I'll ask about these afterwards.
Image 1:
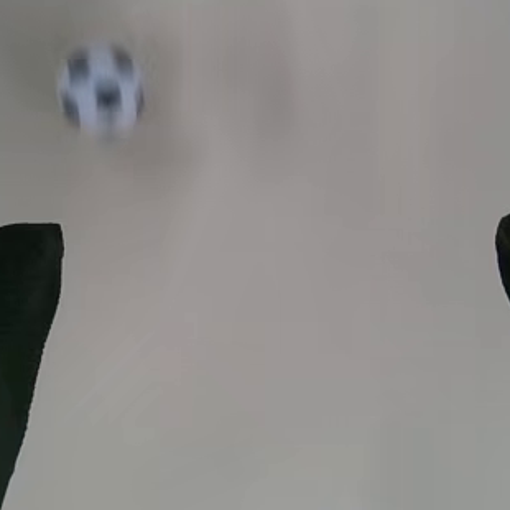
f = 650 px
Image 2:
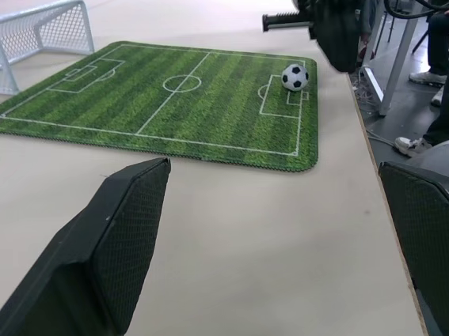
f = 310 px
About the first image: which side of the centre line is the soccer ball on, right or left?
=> left
